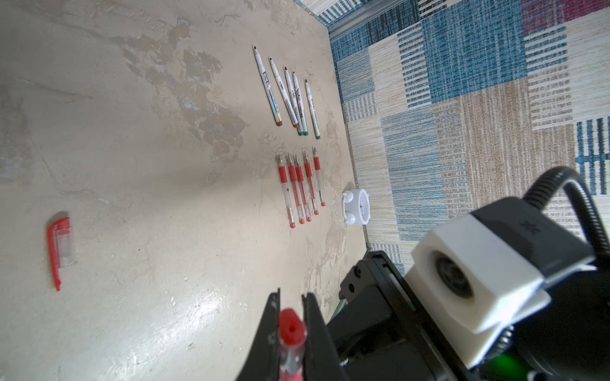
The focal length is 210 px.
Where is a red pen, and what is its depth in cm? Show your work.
Pixel: (306, 159)
Opposite edges: (305, 150), (316, 214)
Apparent size = √((316 - 305)² + (214 - 150)²) = 65 px
Real size ≈ 13.9 cm
Distance = focal length · real size / apparent size = 210 · 13.9 / 65 = 44.9 cm
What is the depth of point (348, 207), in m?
0.62
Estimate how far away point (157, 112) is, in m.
0.24
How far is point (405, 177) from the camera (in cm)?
66.8
